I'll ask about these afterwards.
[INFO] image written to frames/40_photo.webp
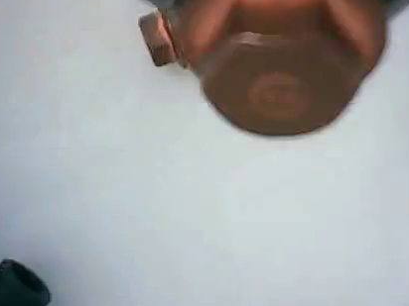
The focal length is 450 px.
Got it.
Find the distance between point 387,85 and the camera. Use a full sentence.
Point 387,85 sits 303 millimetres from the camera.
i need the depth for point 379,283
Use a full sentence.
From where the picture was taken, point 379,283 is about 289 millimetres away.
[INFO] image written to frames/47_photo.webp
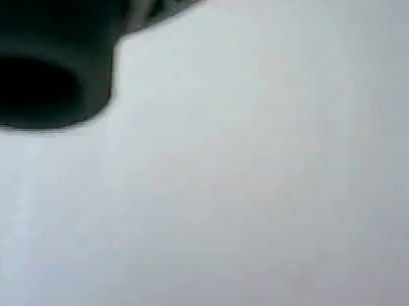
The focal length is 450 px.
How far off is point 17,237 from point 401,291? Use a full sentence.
The distance separating point 401,291 and point 17,237 is roughly 201 millimetres.
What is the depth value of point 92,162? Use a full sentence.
The depth of point 92,162 is 238 millimetres.
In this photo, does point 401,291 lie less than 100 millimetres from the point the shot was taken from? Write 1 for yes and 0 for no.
0
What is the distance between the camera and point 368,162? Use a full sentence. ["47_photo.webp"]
The distance between the lens and point 368,162 is 224 millimetres.
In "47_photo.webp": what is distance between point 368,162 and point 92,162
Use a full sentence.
A string stretched from point 368,162 to point 92,162 would measure 141 millimetres.
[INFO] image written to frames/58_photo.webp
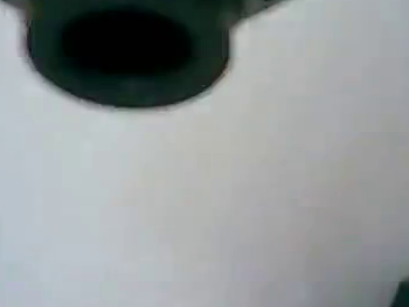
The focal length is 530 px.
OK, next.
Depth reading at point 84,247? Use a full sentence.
In camera coordinates, point 84,247 has a depth of 268 millimetres.
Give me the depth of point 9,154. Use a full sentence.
The z-distance from the camera to point 9,154 is 279 millimetres.
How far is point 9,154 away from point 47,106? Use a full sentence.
From point 9,154 to point 47,106 it is 31 millimetres.
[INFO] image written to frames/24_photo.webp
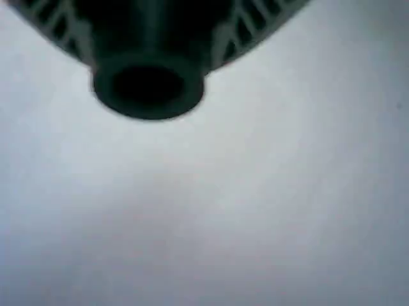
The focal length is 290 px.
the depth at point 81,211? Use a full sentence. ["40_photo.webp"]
Seen from the camera, point 81,211 lies at a depth of 293 millimetres.
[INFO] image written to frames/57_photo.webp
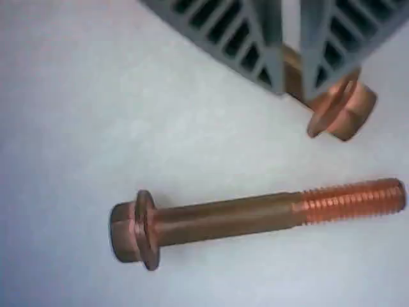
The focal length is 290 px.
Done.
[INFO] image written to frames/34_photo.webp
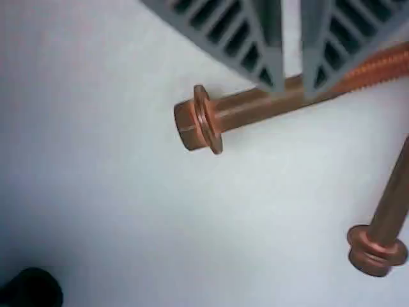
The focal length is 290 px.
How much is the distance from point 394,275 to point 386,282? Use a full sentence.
A straight line from point 394,275 to point 386,282 would be 6 millimetres long.
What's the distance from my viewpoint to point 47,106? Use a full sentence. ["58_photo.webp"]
Point 47,106 lies at roughly 284 millimetres from the camera.
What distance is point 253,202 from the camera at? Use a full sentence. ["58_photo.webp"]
From the lens, point 253,202 is about 271 millimetres away.
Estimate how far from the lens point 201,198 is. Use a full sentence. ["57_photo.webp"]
Relative to the camera, point 201,198 sits at a depth of 177 millimetres.
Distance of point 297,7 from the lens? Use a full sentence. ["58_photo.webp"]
From the lens, point 297,7 is about 290 millimetres away.
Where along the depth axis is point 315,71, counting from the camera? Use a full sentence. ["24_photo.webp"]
The camera is separated from point 315,71 by 154 millimetres.
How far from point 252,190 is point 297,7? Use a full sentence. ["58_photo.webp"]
The real-world distance between point 297,7 and point 252,190 is approximately 105 millimetres.
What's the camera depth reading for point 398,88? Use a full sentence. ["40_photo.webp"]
The camera sees point 398,88 at a depth of 303 millimetres.
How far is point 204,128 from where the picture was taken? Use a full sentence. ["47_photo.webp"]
The z-distance from the camera to point 204,128 is 231 millimetres.
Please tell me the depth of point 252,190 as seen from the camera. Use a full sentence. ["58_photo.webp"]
The estimated depth of point 252,190 from the camera is 272 millimetres.
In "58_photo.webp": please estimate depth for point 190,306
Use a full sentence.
From the look of it, point 190,306 is 260 millimetres from the camera.
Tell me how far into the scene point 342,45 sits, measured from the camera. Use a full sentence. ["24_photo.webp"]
The distance between the lens and point 342,45 is 147 millimetres.
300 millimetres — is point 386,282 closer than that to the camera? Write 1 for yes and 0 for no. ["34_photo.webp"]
1
